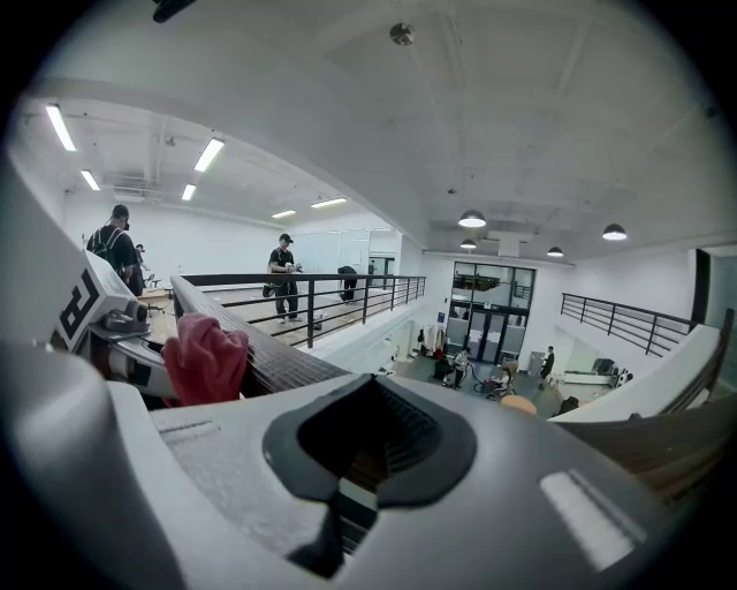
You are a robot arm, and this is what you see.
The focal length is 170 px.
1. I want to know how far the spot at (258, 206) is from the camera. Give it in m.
Its depth is about 5.54 m.
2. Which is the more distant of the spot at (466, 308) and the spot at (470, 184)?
The spot at (466, 308) is the farther one.
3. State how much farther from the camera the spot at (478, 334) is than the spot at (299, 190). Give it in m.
It's 1.86 m deeper.
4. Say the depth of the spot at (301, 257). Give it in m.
6.37 m, roughly.
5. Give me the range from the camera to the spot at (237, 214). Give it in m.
Its depth is about 4.95 m.
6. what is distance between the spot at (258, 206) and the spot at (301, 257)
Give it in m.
Roughly 2.63 m.
